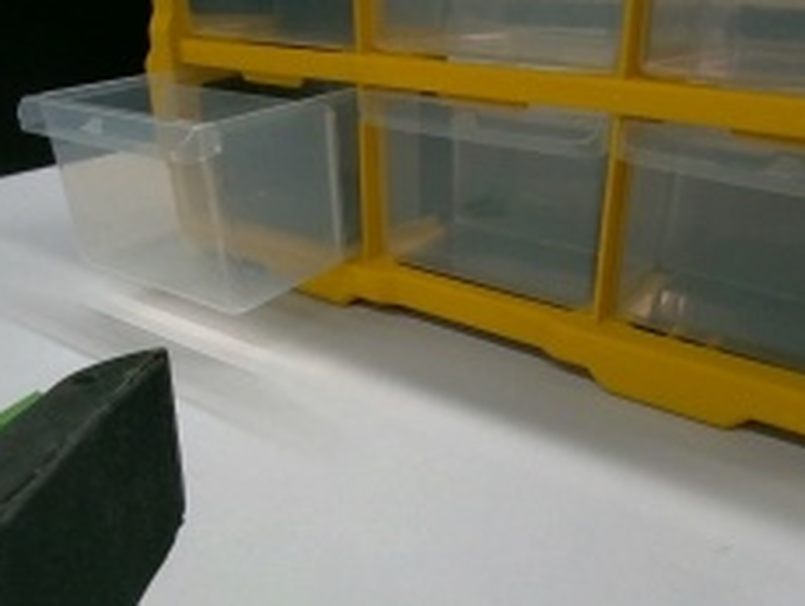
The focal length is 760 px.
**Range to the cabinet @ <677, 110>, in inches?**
10.0 inches.

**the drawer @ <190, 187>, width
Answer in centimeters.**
13.4 centimeters.

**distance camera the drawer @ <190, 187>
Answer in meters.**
0.296 meters.

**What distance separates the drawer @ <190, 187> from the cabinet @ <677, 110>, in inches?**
7.2 inches.

